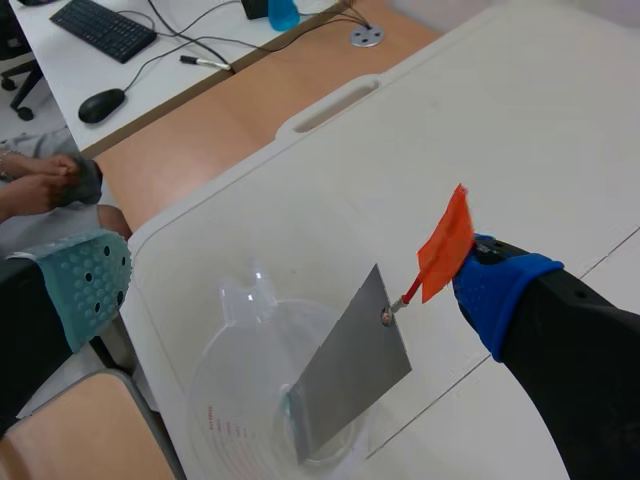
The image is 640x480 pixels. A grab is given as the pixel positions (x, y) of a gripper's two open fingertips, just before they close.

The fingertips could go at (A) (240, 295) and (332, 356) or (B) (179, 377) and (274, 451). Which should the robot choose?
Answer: B

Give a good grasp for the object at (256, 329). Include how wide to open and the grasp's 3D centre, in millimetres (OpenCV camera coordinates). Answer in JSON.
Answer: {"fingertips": [[207, 454], [263, 299]], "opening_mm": 90, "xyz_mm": [-51, 77, 227]}

